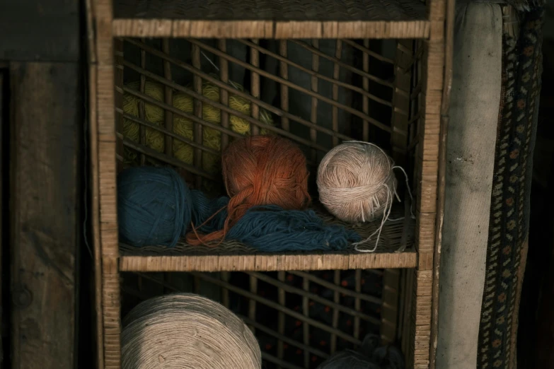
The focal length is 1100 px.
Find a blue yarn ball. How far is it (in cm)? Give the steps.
Pixel: (152, 206)
Edge pixels: (146, 167), (158, 244)
Size in pixels = √((158 - 146)² + (244 - 167)²) = 78 px
Physical size ≈ 9.0 cm
Depth = focal length × physical size / size in pixels = 1100 × 9.0 / 78 = 126.9 cm
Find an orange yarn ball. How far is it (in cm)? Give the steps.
Pixel: (260, 178)
Edge pixels: (187, 239), (298, 148)
Size in pixels = √((298 - 187)² + (239 - 148)²) = 144 px
Physical size ≈ 17.4 cm
Depth = focal length × physical size / size in pixels = 1100 × 17.4 / 144 = 132.9 cm
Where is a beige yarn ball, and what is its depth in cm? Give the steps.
Pixel: (356, 182)
Edge pixels: (339, 145), (374, 219)
Size in pixels = √((374 - 339)² + (219 - 145)²) = 82 px
Physical size ≈ 9.9 cm
Depth = focal length × physical size / size in pixels = 1100 × 9.9 / 82 = 132.8 cm
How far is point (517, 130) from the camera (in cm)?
136.2
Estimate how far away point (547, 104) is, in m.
1.506
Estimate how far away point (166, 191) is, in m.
1.274
